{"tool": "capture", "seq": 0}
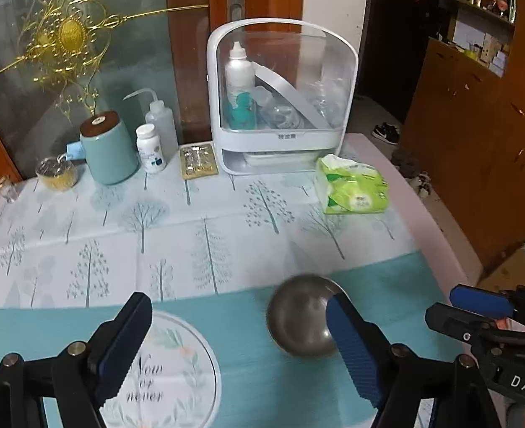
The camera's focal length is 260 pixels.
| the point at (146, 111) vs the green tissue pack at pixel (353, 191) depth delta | 9 cm |
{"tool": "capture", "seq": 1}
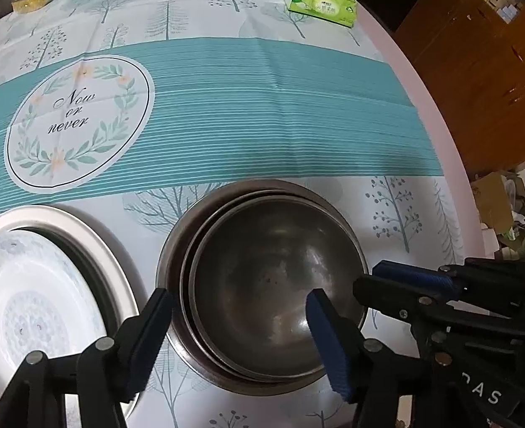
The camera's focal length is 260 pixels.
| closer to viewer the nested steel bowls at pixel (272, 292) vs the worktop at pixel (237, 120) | the nested steel bowls |
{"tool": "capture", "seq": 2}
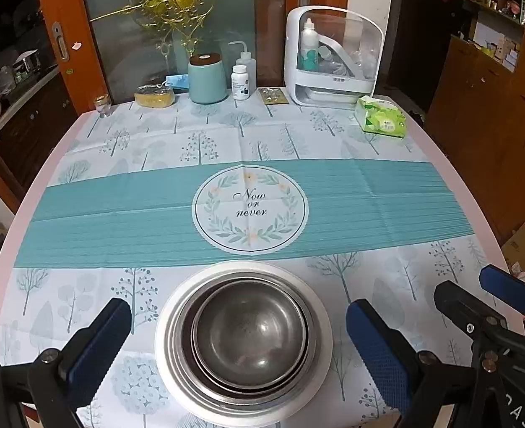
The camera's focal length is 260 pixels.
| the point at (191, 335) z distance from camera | 23 cm |
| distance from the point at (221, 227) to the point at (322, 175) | 23 cm |
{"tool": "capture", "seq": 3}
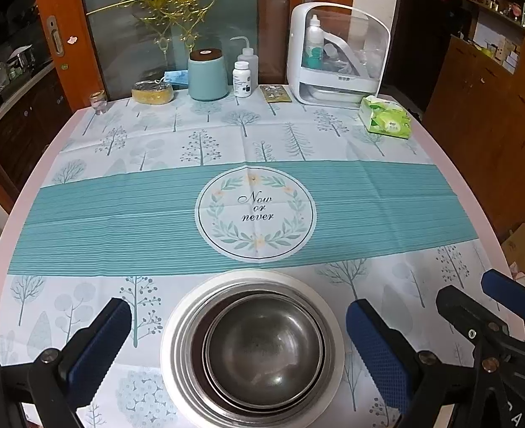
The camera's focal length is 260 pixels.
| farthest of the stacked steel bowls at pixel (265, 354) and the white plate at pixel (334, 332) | the white plate |
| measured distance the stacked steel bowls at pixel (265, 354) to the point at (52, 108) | 206 cm |
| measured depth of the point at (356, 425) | 23 cm |
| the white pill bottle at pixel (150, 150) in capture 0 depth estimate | 47 cm |
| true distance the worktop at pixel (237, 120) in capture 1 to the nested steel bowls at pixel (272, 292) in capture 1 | 18 cm |
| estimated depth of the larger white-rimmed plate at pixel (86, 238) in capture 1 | 17 cm |
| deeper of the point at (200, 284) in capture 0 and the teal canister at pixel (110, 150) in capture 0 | the teal canister at pixel (110, 150) in capture 0 |
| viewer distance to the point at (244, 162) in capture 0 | 51 cm |
